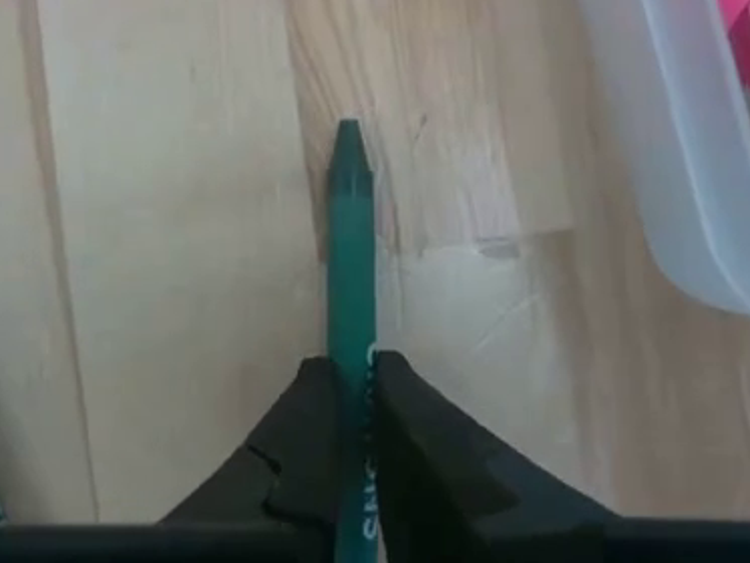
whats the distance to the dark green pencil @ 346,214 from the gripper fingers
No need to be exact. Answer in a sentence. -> Right now, the dark green pencil @ 346,214 is 3 cm from the gripper tips.
